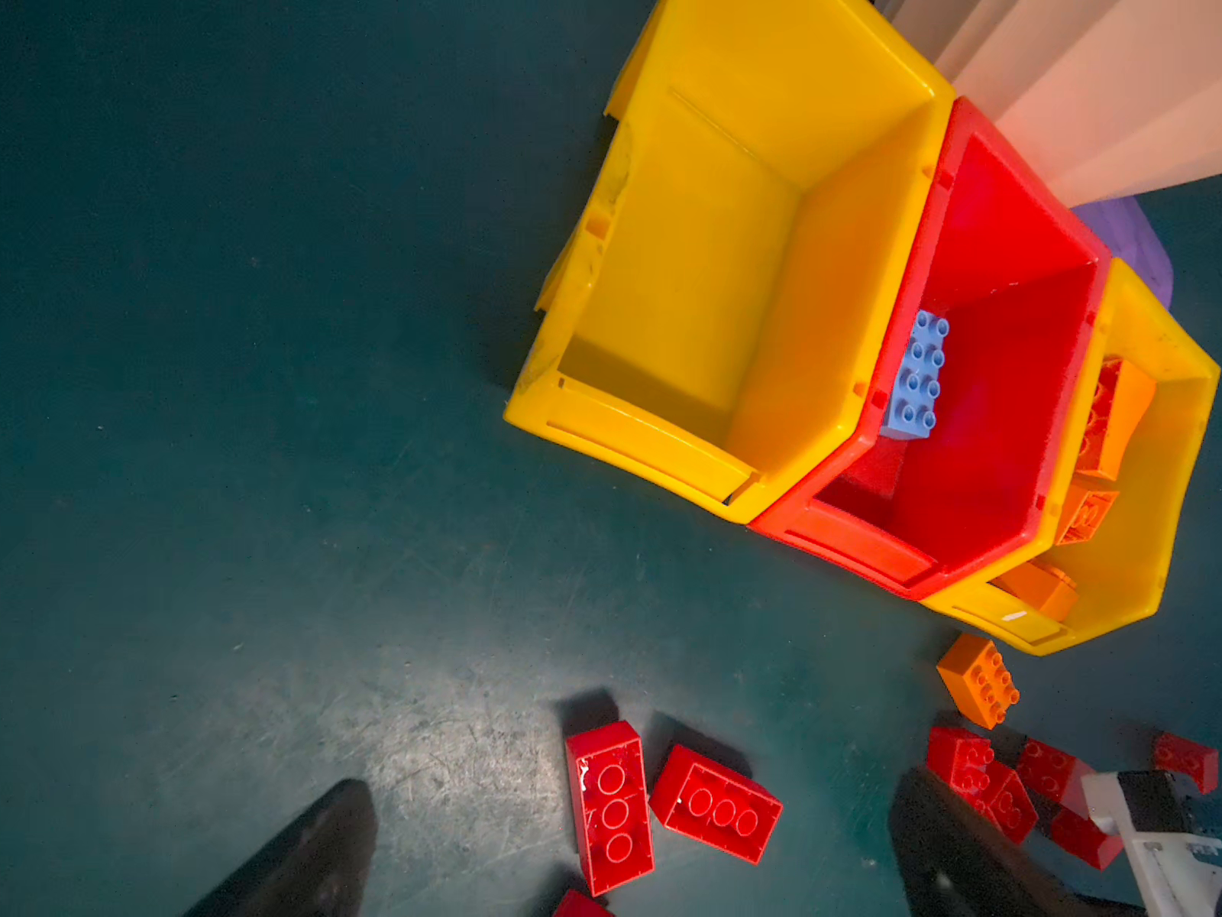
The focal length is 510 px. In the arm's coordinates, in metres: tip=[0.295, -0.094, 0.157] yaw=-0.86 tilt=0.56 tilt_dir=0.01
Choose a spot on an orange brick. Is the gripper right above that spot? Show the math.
Orange brick: pixel (974, 673)
Where the gripper would land: (498, 600)
Error right in the picture ≈ 0.287 m
Error up in the picture ≈ -0.065 m
Picture right, in the arm's axes = (cos(yaw), sin(yaw)) = (cos(-0.86), sin(-0.86)) = (0.652, -0.758)
Picture up, in the arm's axes = (-sin(yaw), cos(yaw)) = (0.758, 0.652)
Move = error right × picture right + error up × picture up = 0.287 × (0.652, -0.758) + (-0.065) × (0.758, 0.652) = (0.138, -0.260) m
Target = tip + move = (0.295, -0.094) + (0.138, -0.260) = (0.433, -0.354) m
Distance to move = √(0.138² + (-0.260)²) = 0.294 m
Lined up (within 0.02 m)? 0.294 ≥ 0.02, so no
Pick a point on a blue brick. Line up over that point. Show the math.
Blue brick: pixel (913, 396)
Where the gripper would land: (498, 600)
Error right in the picture ≈ 0.221 m
Error up in the picture ≈ 0.091 m
Picture right, in the arm's axes = (cos(yaw), sin(yaw)) = (cos(-0.86), sin(-0.86)) = (0.652, -0.758)
Picture up, in the arm's axes = (-sin(yaw), cos(yaw)) = (0.758, 0.652)
Move = error right × picture right + error up × picture up = 0.221 × (0.652, -0.758) + 0.091 × (0.758, 0.652) = (0.213, -0.108) m
Target = tip + move = (0.295, -0.094) + (0.213, -0.108) = (0.508, -0.202) m
Distance to move = √(0.213² + (-0.108)²) = 0.239 m
Lined up already (within 0.02 m)? 0.239 ≥ 0.02, so no
